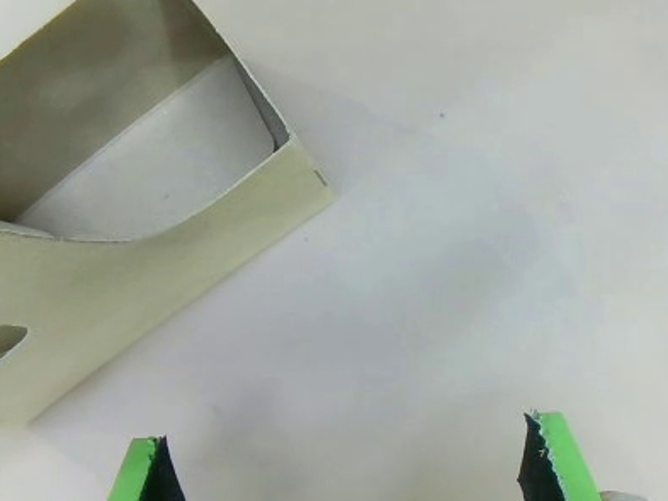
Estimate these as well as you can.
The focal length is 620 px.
Query: depth from camera for the spot at pixel (653, 240)
Use centimeters.
Result: 23.0 cm.
Query: Say the depth of the spot at pixel (646, 9). Use centimeters.
Result: 24.2 cm.
Query: From this vantage point, how far off is the spot at pixel (444, 255) (centimeters)?
Result: 24.2 cm.
Query: Depth estimate for the spot at pixel (162, 141), please. Use centimeters.
Result: 26.5 cm.
Query: Estimate how far the spot at pixel (653, 240) lies from the spot at pixel (616, 175) in the physical scene. Use centimeters.
Result: 3.1 cm.
Query: Checking: how far is the spot at pixel (403, 388) from the spot at pixel (162, 141) (centimeters)?
Result: 14.9 cm.
Query: Need depth of the spot at pixel (616, 175) from the camera. Use centimeters.
Result: 23.6 cm.
